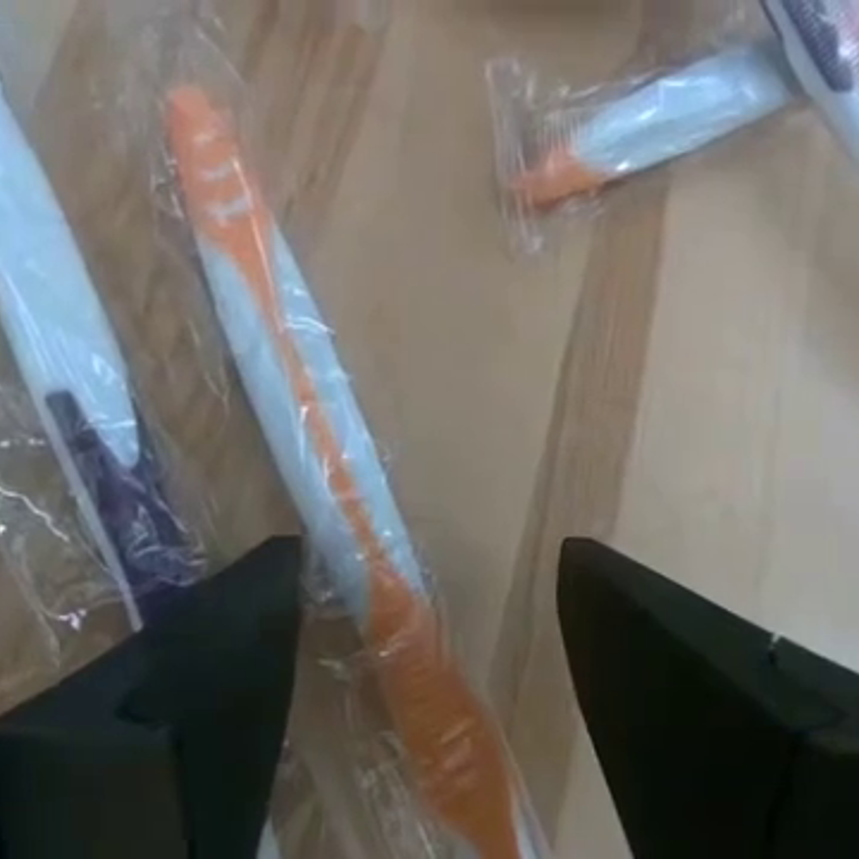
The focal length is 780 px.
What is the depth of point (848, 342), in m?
0.139
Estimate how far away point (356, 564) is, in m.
0.107
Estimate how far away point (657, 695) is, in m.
0.077
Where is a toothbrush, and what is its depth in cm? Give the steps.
Position in the image: (313, 428)
Edges: (293, 498), (377, 463)
Size in the image = sqrt((377 - 293)^2 + (498 - 463)^2) = 91 px
True size ≈ 1.3 cm
Depth = focal length * true size / size in the image = 780 * 1.3 / 91 = 11.1 cm
